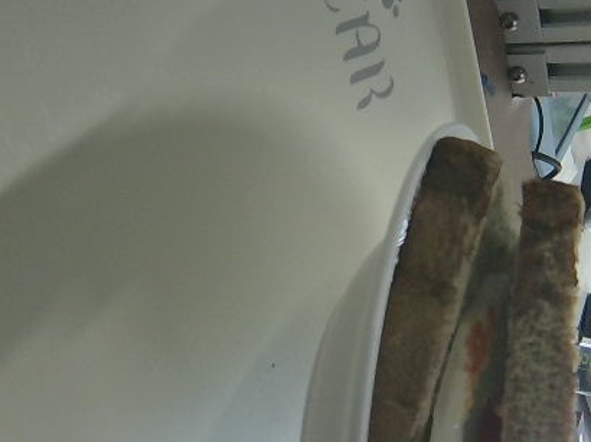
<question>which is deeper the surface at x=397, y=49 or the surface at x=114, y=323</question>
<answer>Probably the surface at x=397, y=49.</answer>
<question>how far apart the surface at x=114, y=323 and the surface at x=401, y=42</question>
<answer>Close to 177mm.</answer>
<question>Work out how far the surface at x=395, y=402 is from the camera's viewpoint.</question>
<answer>Roughly 145mm.</answer>
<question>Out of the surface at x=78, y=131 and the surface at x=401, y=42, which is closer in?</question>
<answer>The surface at x=78, y=131, I think.</answer>
